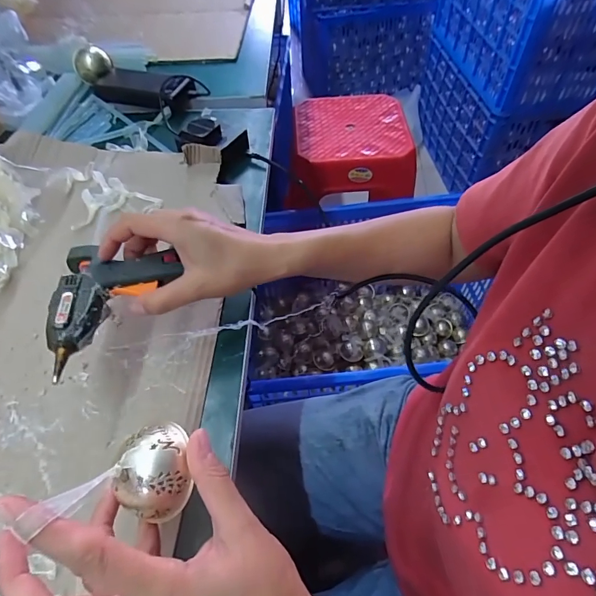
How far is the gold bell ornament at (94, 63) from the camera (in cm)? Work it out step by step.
Edges: (81, 48), (102, 79)
True span ≈ 6.5 cm
Span in pixels = √((102 − 81)² + (79 − 48)²) = 37 px
Focal length ≈ 410 px
Depth = focal length × true span / span in pixels = 410 × 6.5 / 37 = 72.0 cm
